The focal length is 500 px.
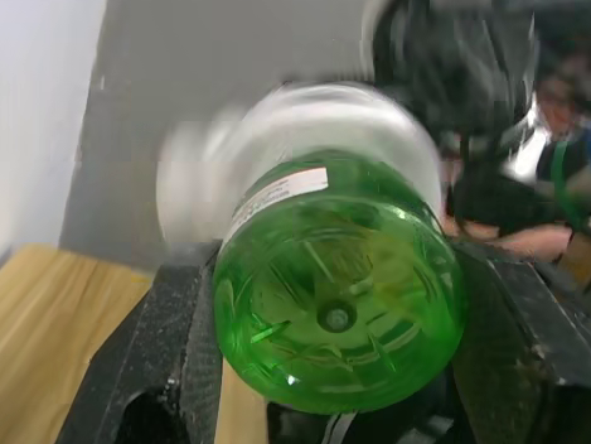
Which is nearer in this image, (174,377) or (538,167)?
(174,377)

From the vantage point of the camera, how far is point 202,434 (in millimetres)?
70

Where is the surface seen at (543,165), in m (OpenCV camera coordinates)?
(0.163, -0.037, 0.327)

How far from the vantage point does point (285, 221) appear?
79mm

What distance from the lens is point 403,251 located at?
78 millimetres

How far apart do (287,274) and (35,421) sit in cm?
36.8

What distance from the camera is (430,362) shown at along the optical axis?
0.085 metres

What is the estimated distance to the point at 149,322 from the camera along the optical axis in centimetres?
6.8

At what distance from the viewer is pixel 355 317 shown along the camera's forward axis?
0.084 m

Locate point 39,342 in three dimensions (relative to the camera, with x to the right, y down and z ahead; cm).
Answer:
(-22.9, 10.7, 43.7)

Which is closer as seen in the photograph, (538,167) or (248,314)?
(248,314)

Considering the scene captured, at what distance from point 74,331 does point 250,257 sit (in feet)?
1.467

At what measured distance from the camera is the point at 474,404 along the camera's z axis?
0.258 ft

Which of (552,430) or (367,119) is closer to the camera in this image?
(552,430)

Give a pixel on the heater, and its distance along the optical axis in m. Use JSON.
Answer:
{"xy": [305, 128], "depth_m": 0.113}

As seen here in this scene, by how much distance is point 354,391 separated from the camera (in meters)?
0.087

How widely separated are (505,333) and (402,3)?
4.64 inches

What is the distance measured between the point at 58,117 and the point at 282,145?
1.915ft
